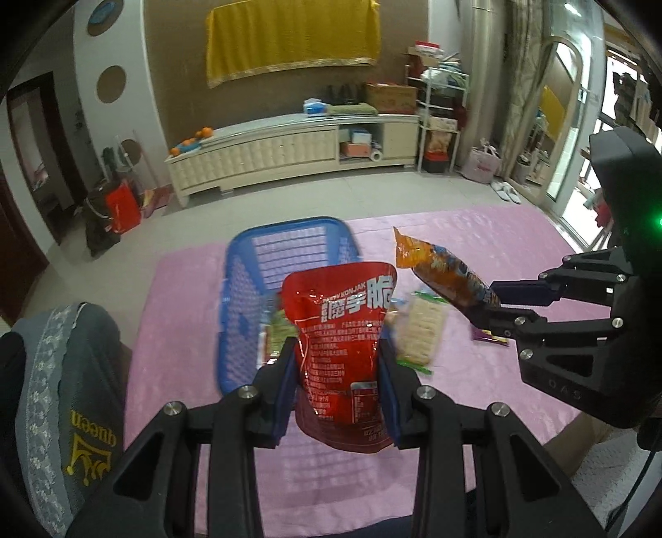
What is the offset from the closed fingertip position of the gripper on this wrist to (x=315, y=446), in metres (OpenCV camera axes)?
(-0.024, 0.179, 0.137)

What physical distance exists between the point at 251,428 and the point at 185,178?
1736 millimetres

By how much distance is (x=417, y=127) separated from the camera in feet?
4.777

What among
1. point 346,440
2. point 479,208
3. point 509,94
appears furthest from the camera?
point 509,94

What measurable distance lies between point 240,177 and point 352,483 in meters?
1.641

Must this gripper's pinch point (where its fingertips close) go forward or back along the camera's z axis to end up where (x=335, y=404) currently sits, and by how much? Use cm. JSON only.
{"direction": "back", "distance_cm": 3.9}

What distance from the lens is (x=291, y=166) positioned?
1.504 metres

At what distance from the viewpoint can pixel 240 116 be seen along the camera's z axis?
4.727 feet

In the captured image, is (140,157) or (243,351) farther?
(140,157)

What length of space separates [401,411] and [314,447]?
0.269 metres

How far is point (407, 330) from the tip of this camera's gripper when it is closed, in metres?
0.264

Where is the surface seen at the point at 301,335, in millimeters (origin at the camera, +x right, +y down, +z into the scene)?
(-14, 24, 102)

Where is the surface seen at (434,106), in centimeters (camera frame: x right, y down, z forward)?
(65.4, -111.4, 129.6)

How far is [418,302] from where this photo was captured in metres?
0.392

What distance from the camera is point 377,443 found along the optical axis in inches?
3.69

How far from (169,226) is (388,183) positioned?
1.441 m

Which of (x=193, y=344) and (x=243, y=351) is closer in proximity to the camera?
(x=243, y=351)

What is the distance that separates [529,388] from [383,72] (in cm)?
199.6

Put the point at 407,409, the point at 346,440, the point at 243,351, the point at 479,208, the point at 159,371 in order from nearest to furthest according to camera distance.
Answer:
1. the point at 407,409
2. the point at 346,440
3. the point at 243,351
4. the point at 159,371
5. the point at 479,208

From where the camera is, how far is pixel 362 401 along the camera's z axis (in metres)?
0.092

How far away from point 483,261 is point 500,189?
5.046ft

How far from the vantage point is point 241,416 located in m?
0.062

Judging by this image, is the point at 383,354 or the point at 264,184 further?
the point at 264,184

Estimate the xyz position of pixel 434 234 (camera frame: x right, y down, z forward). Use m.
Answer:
(0.224, -0.097, 0.537)

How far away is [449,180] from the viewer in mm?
1609

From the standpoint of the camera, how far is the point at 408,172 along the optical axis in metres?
1.666

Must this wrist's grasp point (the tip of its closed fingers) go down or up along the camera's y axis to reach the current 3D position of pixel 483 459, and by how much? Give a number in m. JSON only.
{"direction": "down", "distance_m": 0.019}
